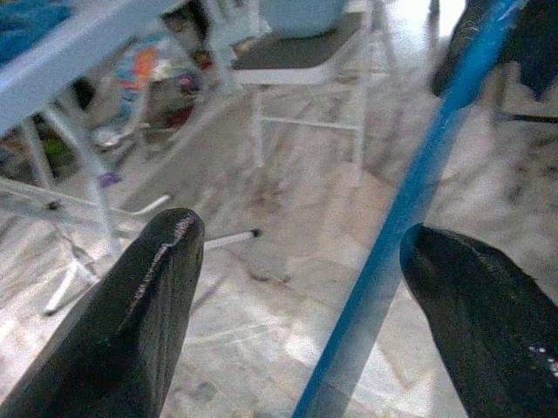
Q: How far from the camera would you say the spot at column 522, row 249 is?
A: About 81.1 cm
Q: Compute the depth of the spot at column 339, row 231 in camera coordinates.
A: About 100.7 cm
Q: which of the spot at column 469, row 277 and the spot at column 506, row 238 does the camera see from farther away
A: The spot at column 506, row 238
Q: The spot at column 349, row 37 is how far from the camera?
A: About 90.6 cm
